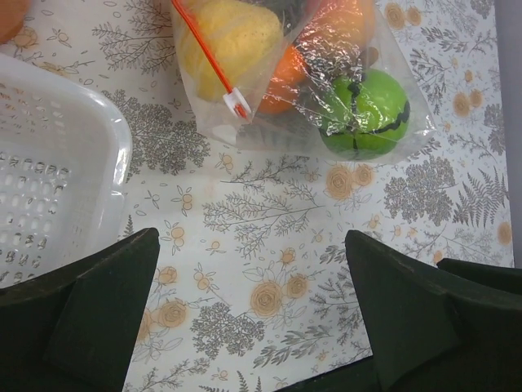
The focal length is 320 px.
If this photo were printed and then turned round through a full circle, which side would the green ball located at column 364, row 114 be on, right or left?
right
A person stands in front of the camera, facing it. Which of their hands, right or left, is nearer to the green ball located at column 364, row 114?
left
